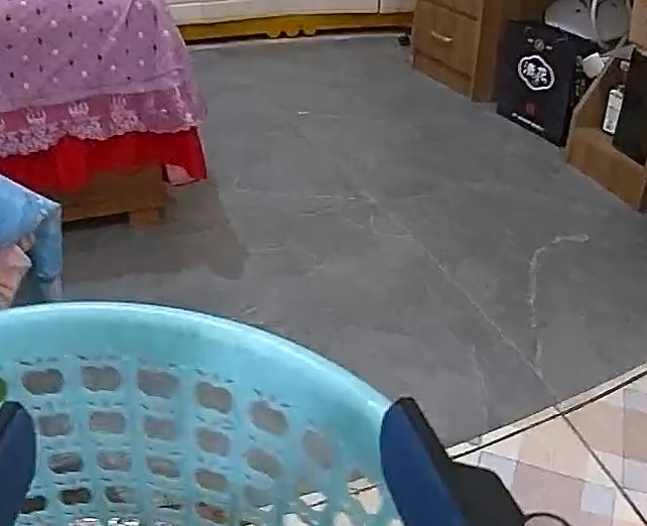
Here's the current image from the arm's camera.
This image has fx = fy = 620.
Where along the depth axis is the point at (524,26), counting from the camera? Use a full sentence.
From the lens, the point at (524,26) is about 1.71 metres away.
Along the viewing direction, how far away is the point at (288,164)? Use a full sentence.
The point at (288,164) has a depth from the camera of 1.47 metres.
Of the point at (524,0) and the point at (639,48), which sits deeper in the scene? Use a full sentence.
Of the point at (524,0) and the point at (639,48), the one farther from the camera is the point at (524,0).
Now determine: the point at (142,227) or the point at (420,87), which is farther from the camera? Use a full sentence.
Of the point at (142,227) and the point at (420,87), the one farther from the camera is the point at (420,87).
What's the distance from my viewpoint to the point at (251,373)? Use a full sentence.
In this image, the depth of the point at (251,373) is roughly 0.21 metres.
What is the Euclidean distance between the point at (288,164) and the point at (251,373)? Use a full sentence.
The direct distance between the point at (288,164) and the point at (251,373) works out to 1.28 metres.
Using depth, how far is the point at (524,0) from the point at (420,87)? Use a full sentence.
The actual distance between the point at (524,0) and the point at (420,87) is close to 0.46 metres.
